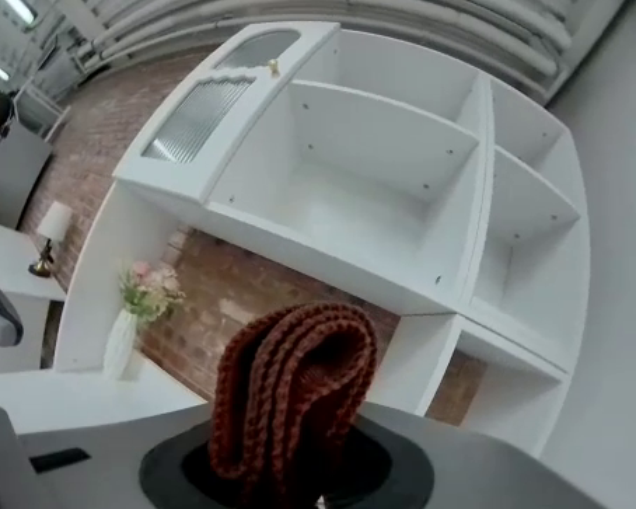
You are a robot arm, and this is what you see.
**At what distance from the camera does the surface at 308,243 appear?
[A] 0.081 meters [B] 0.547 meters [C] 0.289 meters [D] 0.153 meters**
C

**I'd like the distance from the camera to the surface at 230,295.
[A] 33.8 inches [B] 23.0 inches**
B

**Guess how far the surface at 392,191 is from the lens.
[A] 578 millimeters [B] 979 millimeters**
A

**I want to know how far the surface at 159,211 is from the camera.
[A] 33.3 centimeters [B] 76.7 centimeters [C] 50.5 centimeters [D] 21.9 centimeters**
C

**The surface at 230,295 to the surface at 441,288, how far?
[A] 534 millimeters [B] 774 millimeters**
A

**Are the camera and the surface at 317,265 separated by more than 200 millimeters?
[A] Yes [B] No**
A

